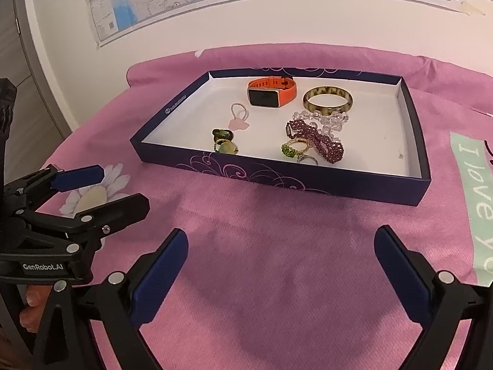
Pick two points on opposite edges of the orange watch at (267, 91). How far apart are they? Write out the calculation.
True size ≈ 6.2 cm
Opposite edges: (247, 91), (296, 91)
Size in the image = 296 - 247 = 49 px
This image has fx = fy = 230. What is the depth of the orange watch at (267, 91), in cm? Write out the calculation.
Distance from the camera = focal length * true size / size in the image = 230 * 6.2 / 49 = 29.1 cm
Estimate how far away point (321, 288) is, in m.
0.129
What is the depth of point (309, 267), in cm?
14.0
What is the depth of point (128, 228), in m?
0.175
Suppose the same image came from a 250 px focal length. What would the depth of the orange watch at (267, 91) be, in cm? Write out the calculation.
Distance from the camera = focal length * true size / size in the image = 250 * 6.2 / 49 = 31.6 cm
